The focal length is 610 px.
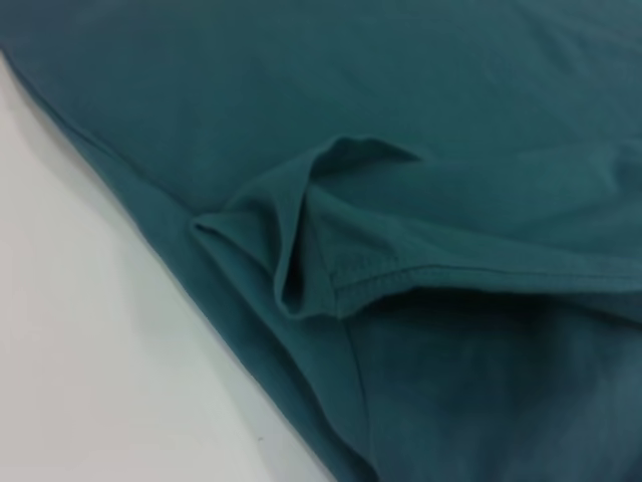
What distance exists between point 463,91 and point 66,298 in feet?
0.732

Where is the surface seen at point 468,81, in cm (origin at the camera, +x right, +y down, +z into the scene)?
(8.4, -8.8, 33.2)

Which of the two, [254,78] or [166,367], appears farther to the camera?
[254,78]

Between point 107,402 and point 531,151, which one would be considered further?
point 531,151

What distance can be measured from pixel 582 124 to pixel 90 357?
0.874ft

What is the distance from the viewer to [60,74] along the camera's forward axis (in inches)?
11.40

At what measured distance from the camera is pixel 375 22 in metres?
0.352

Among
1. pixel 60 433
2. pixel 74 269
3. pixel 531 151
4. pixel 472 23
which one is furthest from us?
pixel 472 23

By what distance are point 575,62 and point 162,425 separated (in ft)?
0.994

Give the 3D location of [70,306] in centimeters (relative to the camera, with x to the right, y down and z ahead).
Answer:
(-8.7, 2.2, 21.9)

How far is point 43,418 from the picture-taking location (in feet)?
0.637

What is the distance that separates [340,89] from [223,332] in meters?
0.151

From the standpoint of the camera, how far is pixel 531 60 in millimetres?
352

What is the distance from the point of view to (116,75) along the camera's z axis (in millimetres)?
295

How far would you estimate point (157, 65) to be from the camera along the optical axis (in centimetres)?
30.3

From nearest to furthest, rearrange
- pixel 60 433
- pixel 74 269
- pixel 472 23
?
pixel 60 433 < pixel 74 269 < pixel 472 23

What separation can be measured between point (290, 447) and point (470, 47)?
0.253m

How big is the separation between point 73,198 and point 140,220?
0.097 feet

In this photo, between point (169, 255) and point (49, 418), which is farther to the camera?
point (169, 255)

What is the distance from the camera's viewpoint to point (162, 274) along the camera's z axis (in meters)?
0.233

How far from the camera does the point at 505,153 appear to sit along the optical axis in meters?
0.303

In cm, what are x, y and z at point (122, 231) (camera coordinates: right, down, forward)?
(-7.5, -0.5, 24.2)

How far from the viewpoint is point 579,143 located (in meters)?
0.315
